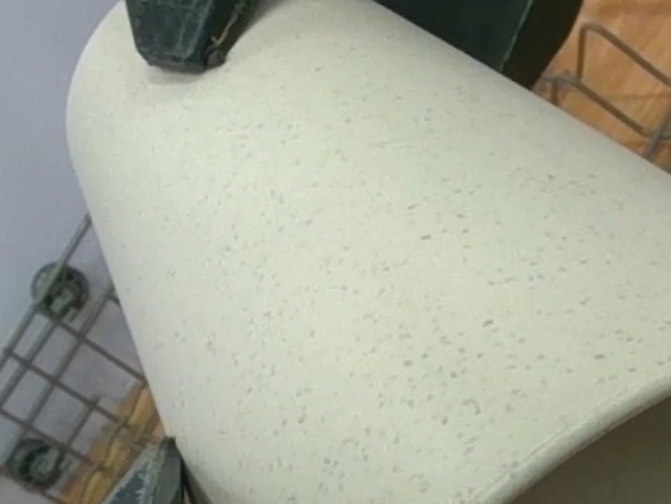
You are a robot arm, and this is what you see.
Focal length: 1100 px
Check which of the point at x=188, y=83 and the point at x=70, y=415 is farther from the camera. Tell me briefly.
The point at x=70, y=415 lies farther out.
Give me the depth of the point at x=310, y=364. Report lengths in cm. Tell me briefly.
The depth is 11.8 cm.
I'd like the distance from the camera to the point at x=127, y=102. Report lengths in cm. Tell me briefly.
That's 17.1 cm.
